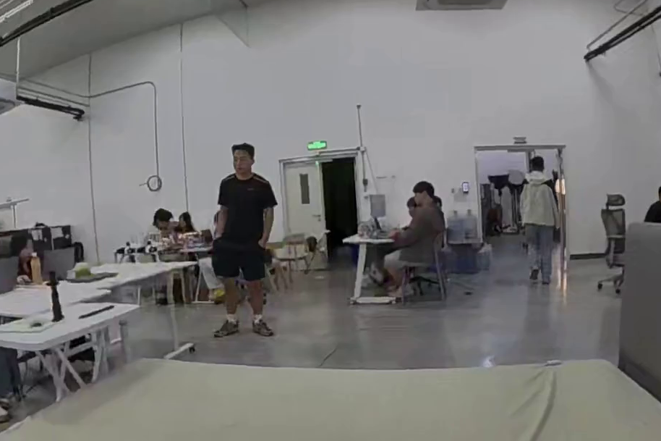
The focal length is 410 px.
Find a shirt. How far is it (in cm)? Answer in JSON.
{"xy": [244, 199], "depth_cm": 354.3}
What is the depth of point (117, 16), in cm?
662.7
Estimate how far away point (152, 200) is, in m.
8.069
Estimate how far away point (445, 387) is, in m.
1.277
